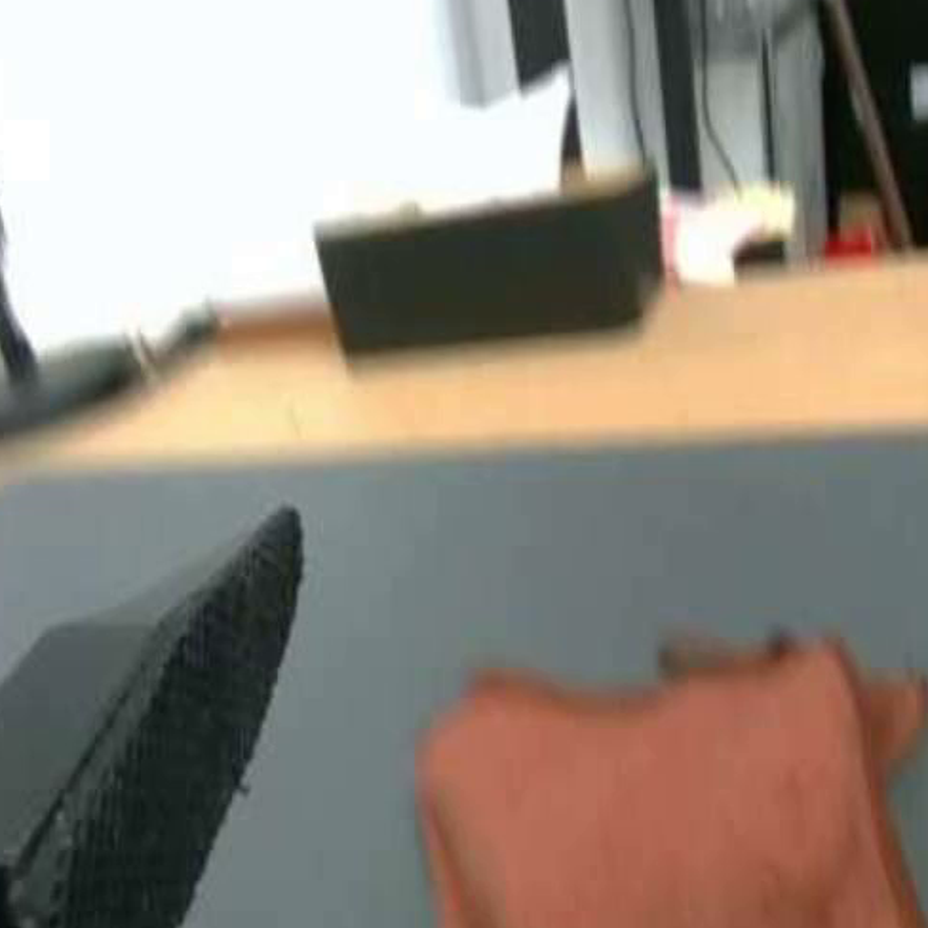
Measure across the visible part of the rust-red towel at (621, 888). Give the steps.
Physical size ≈ 12.8 cm
Opposite edges: (435, 890), (912, 887)
Size in the image = √((912 − 435)² + (890 − 887)²) = 477 px
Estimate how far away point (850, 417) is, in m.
0.458
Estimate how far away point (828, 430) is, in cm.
44.6
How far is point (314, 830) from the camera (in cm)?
29.3
